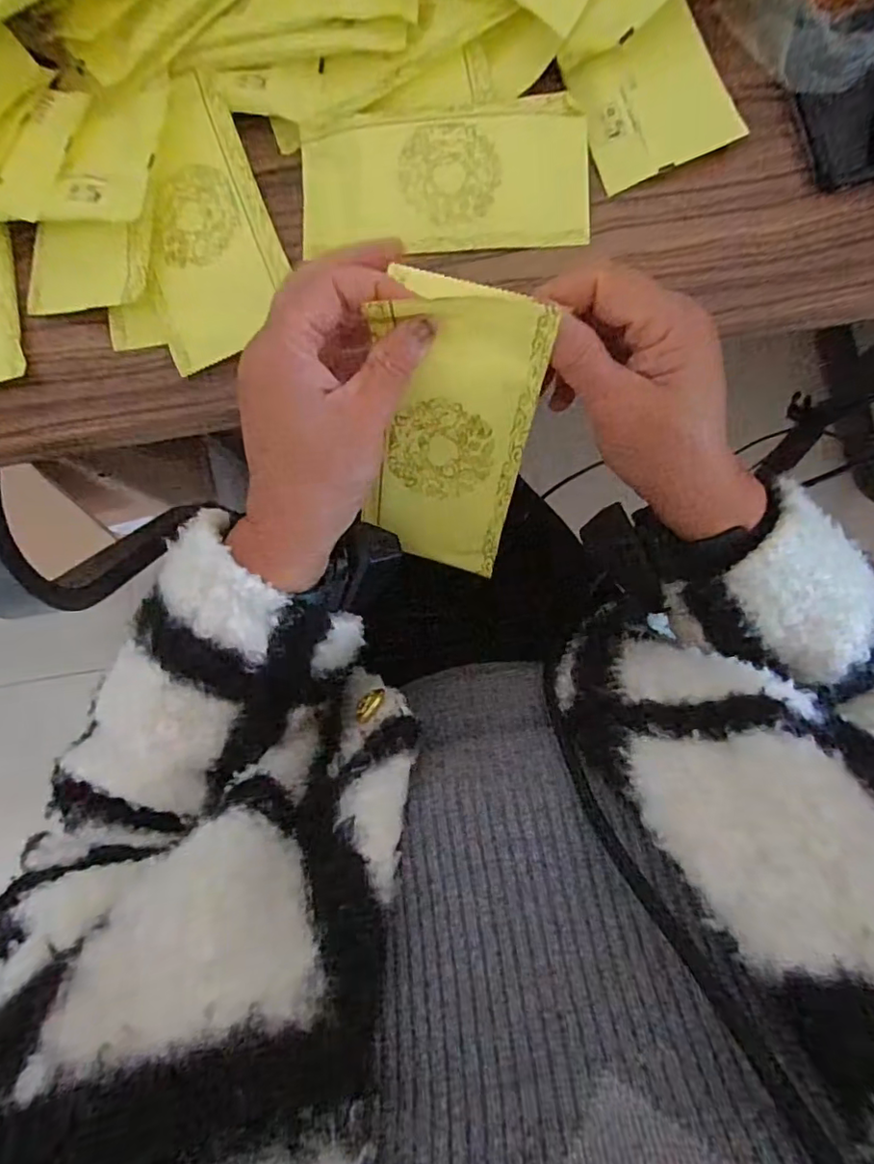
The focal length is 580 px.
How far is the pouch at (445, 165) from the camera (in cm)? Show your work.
Endpoints: (302, 188), (590, 170)
Actual size ≈ 17.2 cm
Size in pixels = sqrt((590 - 302)^2 + (188 - 170)^2) = 289 px
Depth = focal length * actual size / size in pixels = 580 * 17.2 / 289 = 34.5 cm
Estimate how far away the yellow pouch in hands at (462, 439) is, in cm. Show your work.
Endpoints: (476, 283), (403, 550)
Actual size ≈ 14.6 cm
Size in pixels = sqrt((476 - 403)^2 + (550 - 283)^2) = 277 px
Depth = focal length * actual size / size in pixels = 580 * 14.6 / 277 = 30.6 cm
